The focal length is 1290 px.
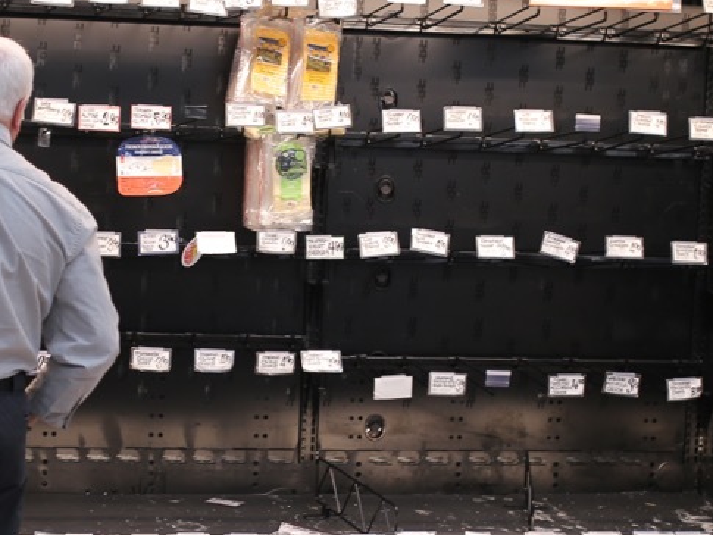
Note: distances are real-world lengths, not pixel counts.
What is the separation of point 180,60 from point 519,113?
1129 mm

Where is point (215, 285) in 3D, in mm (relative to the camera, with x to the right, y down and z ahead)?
(-482, 63, 4365)

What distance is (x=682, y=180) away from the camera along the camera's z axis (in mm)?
4740

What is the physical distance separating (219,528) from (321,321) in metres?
0.91

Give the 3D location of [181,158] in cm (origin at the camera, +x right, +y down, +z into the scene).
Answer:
(-58, -36, 424)

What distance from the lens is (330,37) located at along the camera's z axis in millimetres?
4137

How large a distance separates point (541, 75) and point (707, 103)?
1.98ft

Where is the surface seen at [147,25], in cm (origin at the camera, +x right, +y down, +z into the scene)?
(-70, -81, 429)

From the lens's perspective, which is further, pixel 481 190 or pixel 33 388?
pixel 481 190

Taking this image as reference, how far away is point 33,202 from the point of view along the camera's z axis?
2.71 metres

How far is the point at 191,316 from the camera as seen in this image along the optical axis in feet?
14.3

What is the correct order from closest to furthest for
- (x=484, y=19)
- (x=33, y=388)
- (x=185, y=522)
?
(x=33, y=388)
(x=185, y=522)
(x=484, y=19)

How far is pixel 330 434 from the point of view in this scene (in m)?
4.46

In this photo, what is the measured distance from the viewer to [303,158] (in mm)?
4135

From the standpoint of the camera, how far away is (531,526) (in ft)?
13.2

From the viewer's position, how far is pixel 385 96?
4.47 metres

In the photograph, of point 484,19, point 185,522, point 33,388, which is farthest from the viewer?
point 484,19

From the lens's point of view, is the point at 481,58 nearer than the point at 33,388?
No

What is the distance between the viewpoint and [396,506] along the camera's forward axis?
4231mm

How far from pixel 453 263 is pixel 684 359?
0.91 meters

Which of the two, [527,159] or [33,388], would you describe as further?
[527,159]

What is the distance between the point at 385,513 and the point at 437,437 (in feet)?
1.77

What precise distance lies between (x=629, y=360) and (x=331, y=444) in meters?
1.09
